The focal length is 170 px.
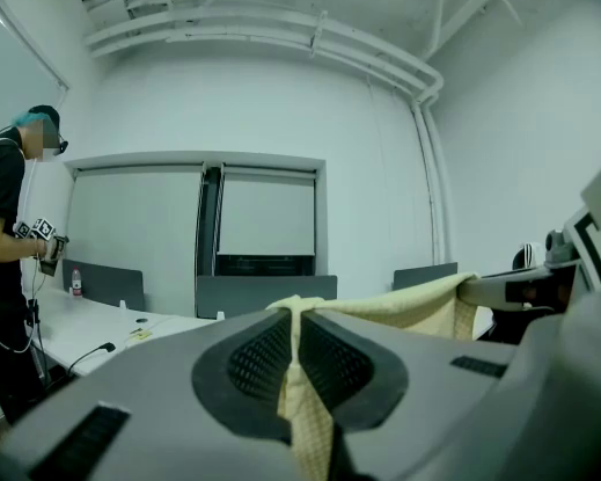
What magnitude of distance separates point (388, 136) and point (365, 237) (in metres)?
0.94

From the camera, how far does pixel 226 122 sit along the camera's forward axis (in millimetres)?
970

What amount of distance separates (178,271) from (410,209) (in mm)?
1784

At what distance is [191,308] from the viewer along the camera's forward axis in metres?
1.02

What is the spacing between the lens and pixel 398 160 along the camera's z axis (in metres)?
1.29

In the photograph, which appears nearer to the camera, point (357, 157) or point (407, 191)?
point (357, 157)

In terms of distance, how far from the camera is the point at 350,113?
3.936 feet

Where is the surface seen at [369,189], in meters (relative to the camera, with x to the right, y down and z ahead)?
(0.511, -0.366, 1.196)

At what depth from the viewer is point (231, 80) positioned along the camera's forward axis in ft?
3.21

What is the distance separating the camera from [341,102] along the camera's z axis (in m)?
1.19

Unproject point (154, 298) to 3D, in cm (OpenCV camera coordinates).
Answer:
(-97.4, 41.4, 95.5)

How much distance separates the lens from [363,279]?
1.15 m

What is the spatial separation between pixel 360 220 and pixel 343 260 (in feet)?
0.98

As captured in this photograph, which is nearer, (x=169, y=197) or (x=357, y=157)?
(x=169, y=197)

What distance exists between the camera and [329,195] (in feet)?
3.65

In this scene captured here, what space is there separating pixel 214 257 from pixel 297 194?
73.4cm

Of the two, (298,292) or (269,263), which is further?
(269,263)

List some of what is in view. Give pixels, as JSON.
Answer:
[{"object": "cloth", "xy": [306, 414]}]
